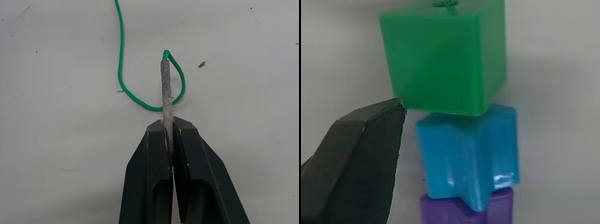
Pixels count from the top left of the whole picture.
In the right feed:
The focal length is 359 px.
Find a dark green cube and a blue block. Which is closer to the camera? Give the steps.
Dark green cube: pixel (445, 51), depth ≈ 9.4 cm
Blue block: pixel (468, 155), depth ≈ 11.8 cm
Comparison: 9.4 < 11.8
Answer: dark green cube
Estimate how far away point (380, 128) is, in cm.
8.4
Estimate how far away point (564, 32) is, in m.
0.126
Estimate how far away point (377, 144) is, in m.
0.080
